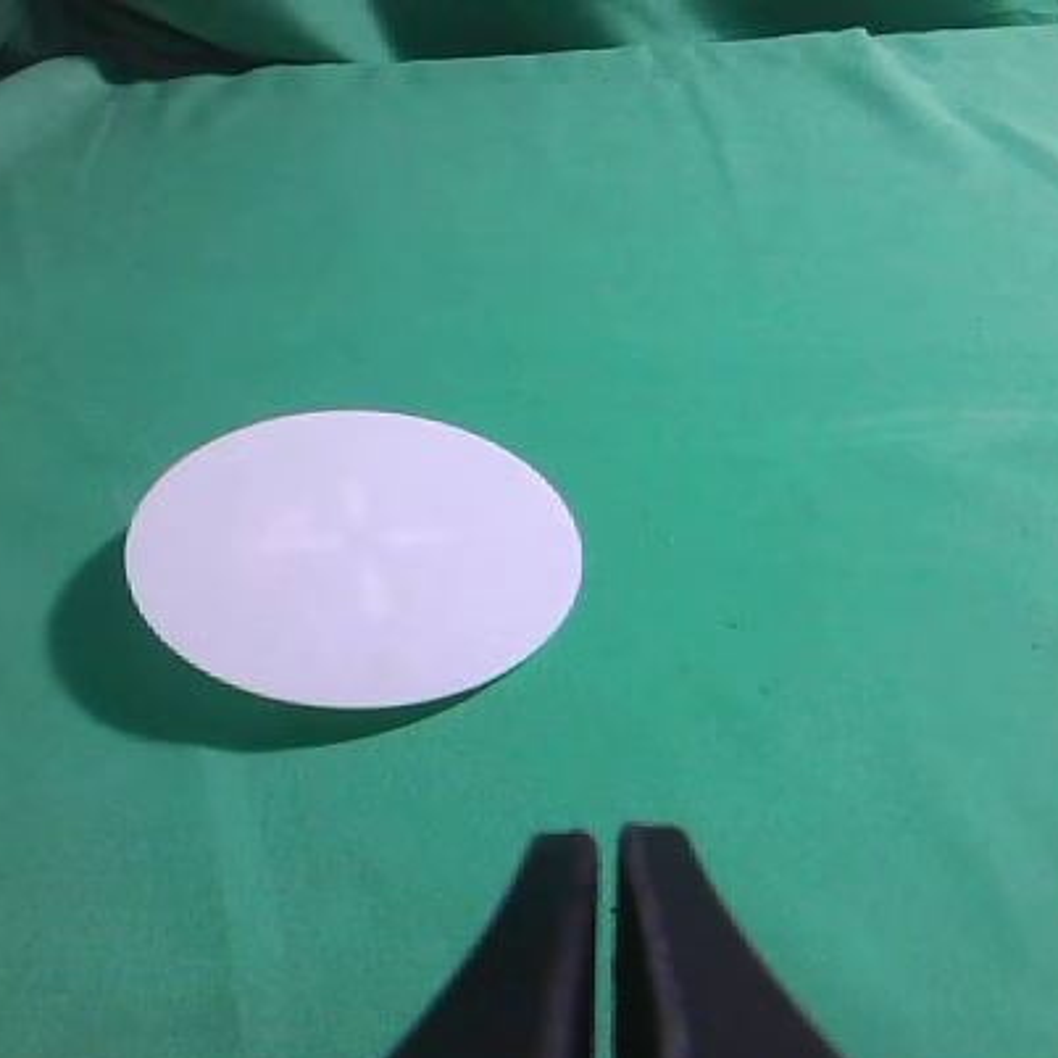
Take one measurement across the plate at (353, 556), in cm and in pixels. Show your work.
Real size ≈ 12.0 cm
Opposite edges: (125, 560), (582, 560)
Size in pixels = 582 − 125 = 457 px
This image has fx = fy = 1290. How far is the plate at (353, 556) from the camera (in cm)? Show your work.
Distance = focal length × real size ÷ size in pixels = 1290 × 12.0 ÷ 457 = 33.9 cm
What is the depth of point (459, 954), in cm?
26.2
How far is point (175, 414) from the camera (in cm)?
41.8
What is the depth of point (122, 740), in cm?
30.7
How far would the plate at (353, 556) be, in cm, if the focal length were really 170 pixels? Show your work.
Distance = focal length × real size ÷ size in pixels = 170 × 12.0 ÷ 457 = 4.5 cm
